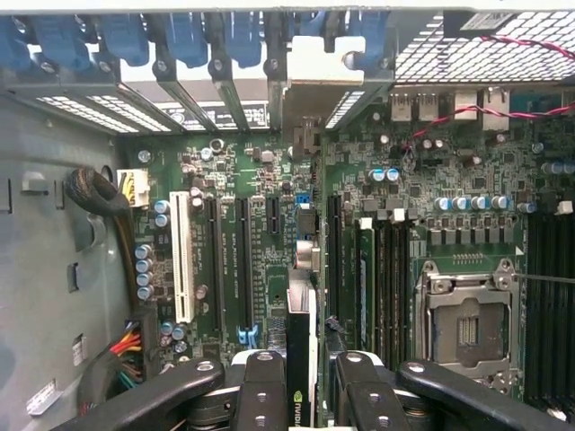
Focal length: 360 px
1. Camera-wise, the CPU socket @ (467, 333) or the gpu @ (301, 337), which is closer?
The gpu
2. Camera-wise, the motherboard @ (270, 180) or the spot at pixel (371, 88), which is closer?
The spot at pixel (371, 88)
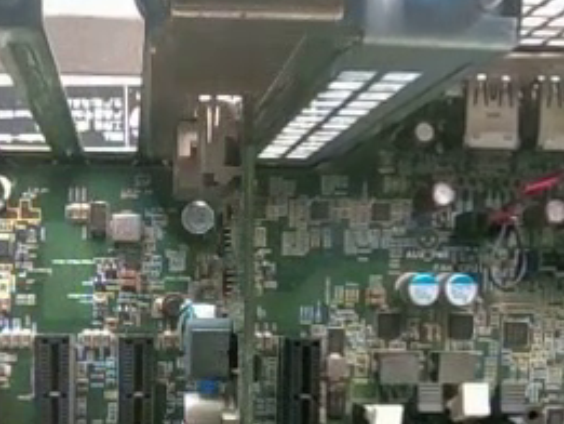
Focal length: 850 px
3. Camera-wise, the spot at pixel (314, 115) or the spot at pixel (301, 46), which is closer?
The spot at pixel (301, 46)
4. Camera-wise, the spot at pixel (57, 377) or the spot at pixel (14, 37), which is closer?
The spot at pixel (14, 37)
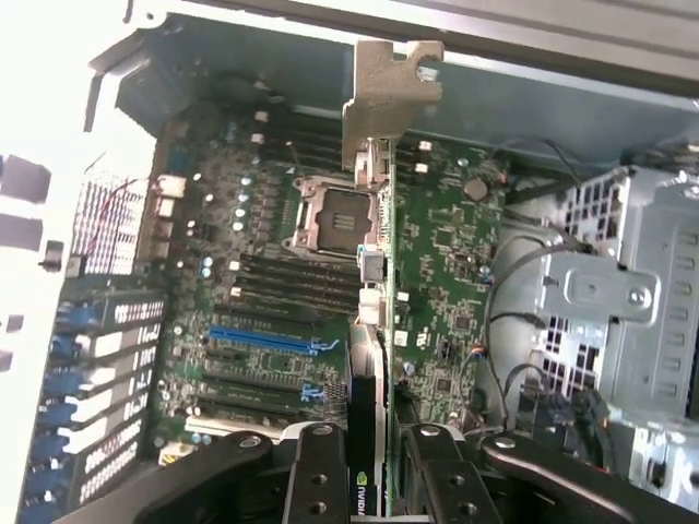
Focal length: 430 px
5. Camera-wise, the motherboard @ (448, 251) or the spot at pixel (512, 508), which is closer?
The spot at pixel (512, 508)
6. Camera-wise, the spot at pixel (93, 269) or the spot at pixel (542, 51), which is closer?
The spot at pixel (542, 51)
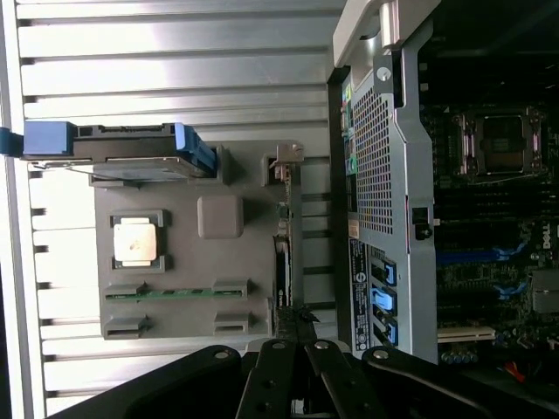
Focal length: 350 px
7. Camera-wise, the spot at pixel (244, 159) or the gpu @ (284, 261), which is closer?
The gpu @ (284, 261)
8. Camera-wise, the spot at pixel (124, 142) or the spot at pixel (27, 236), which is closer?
The spot at pixel (124, 142)
